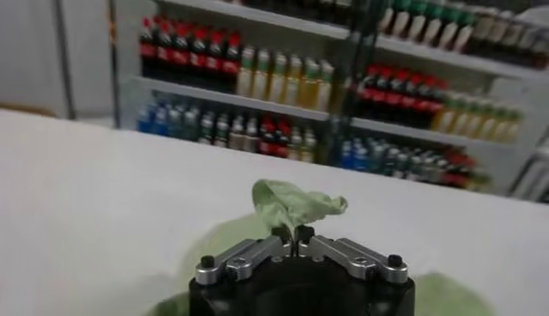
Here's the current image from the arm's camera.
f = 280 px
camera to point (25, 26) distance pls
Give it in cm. I'd say 170.0 cm.
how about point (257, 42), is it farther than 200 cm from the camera No
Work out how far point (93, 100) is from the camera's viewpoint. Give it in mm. Roughly 1904 mm.
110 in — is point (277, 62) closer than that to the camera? Yes
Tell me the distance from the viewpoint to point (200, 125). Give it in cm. Roughly 135.7 cm.
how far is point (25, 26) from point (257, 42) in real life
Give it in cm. Best guess: 144.9 cm.
